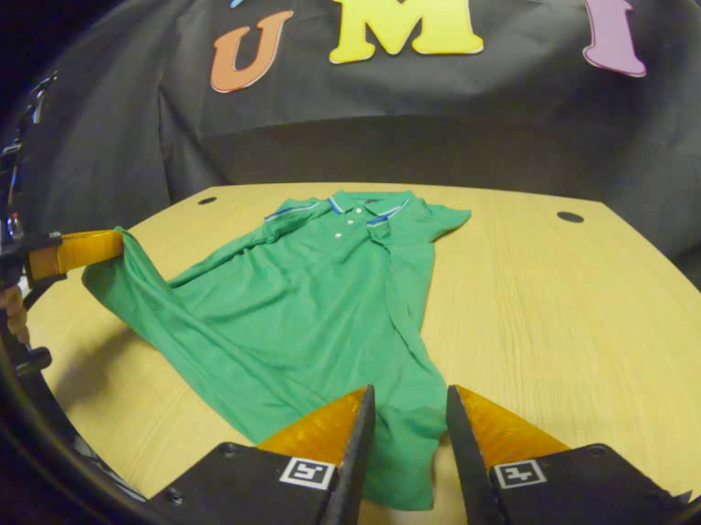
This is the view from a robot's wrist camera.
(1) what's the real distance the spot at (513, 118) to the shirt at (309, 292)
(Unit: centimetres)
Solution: 52.7 centimetres
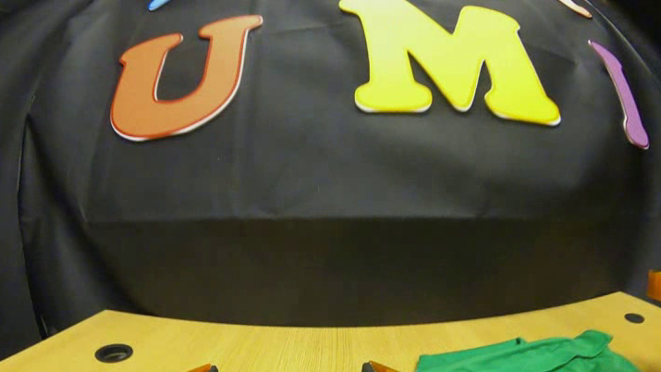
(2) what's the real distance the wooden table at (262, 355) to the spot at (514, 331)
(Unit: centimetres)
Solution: 34.6 centimetres
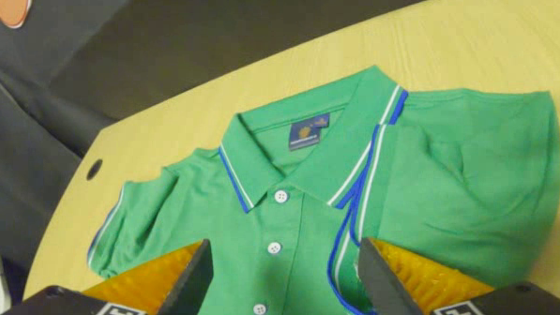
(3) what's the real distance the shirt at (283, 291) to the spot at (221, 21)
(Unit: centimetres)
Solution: 30.0 centimetres
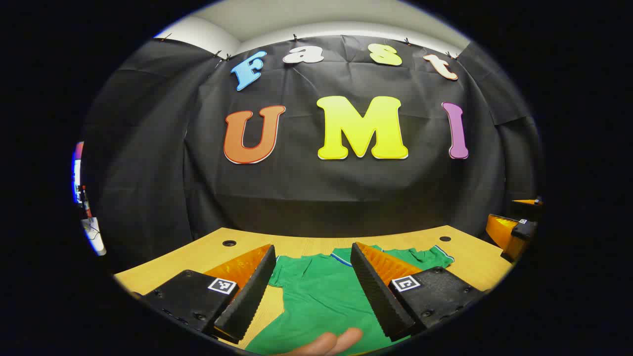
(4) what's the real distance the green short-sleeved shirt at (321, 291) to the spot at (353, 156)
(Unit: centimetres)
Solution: 49.6 centimetres
